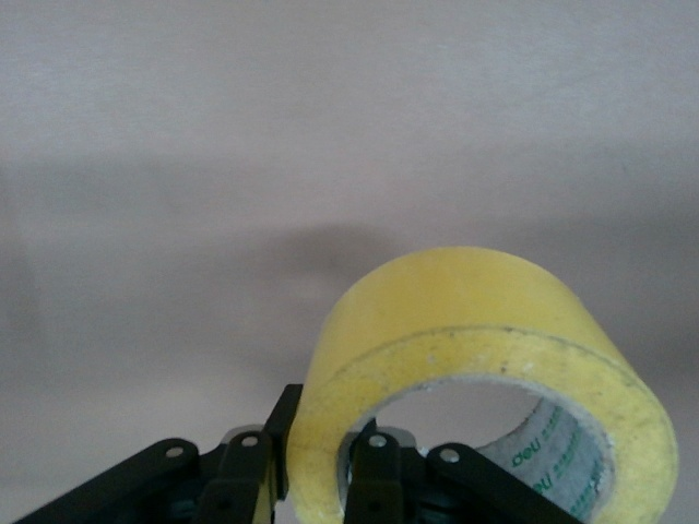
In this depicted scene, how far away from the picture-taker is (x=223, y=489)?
0.092m

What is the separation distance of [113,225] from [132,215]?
0.045 feet

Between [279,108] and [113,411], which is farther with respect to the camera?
[113,411]

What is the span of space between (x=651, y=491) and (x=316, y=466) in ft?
0.302

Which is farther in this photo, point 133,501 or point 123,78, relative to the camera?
point 123,78

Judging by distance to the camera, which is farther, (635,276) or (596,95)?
(635,276)

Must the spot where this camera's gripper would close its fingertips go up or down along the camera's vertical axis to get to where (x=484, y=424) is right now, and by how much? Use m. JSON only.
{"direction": "down", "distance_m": 0.052}

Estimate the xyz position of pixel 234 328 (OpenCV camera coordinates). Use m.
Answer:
(-0.077, 0.040, 0.274)

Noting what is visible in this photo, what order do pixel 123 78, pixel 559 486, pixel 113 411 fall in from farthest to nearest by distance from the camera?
pixel 113 411
pixel 123 78
pixel 559 486

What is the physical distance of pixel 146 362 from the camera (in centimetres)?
27.9

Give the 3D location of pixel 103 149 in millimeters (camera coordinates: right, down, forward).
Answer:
(-140, -66, 236)

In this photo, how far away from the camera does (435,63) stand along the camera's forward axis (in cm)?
22.9

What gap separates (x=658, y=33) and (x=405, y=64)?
0.138 metres

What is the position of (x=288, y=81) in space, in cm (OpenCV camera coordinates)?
(-3.5, -10.1, 22.9)

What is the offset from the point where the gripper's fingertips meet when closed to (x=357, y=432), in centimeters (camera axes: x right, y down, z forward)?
(1.2, -1.7, -4.8)

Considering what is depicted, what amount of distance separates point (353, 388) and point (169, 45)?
209 mm

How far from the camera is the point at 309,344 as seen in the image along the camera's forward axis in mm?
280

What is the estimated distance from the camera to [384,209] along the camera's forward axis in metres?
0.253

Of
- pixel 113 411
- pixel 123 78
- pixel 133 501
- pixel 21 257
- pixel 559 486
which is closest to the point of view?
pixel 133 501

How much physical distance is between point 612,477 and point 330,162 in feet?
0.635

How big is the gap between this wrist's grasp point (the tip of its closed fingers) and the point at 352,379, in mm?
66

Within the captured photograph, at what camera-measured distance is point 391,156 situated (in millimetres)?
244

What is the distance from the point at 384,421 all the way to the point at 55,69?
0.956ft

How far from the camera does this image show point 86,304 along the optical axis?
0.265 meters

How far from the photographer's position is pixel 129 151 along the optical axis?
0.237 m

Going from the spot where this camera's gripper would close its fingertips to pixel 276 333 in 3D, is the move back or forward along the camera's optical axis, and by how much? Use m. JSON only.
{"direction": "forward", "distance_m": 0.112}

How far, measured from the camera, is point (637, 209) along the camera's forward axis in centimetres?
25.9
